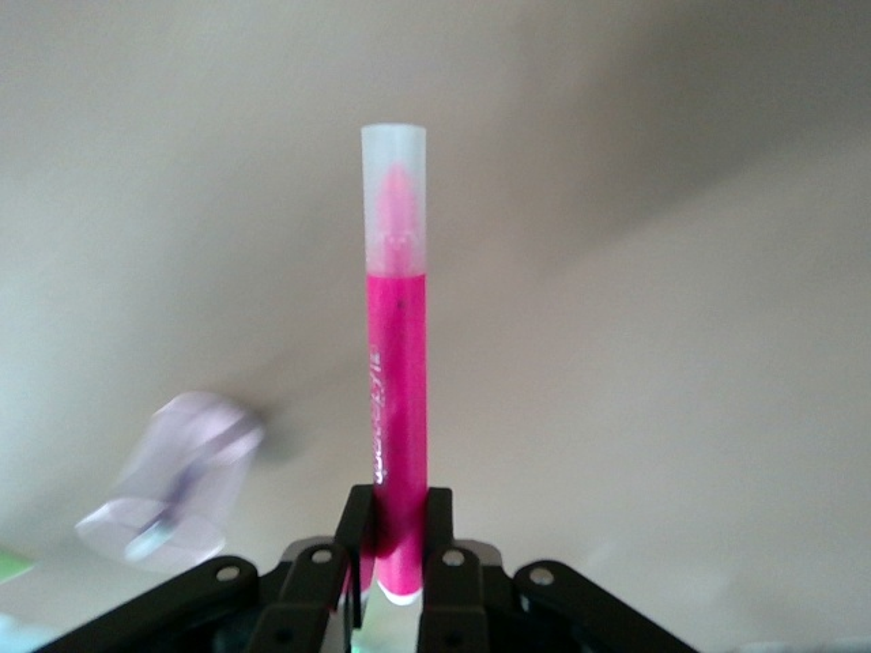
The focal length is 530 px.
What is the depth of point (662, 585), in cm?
56.5
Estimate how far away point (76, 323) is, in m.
0.380
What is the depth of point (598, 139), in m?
0.237
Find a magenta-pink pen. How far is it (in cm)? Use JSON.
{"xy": [395, 148], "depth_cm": 12.4}
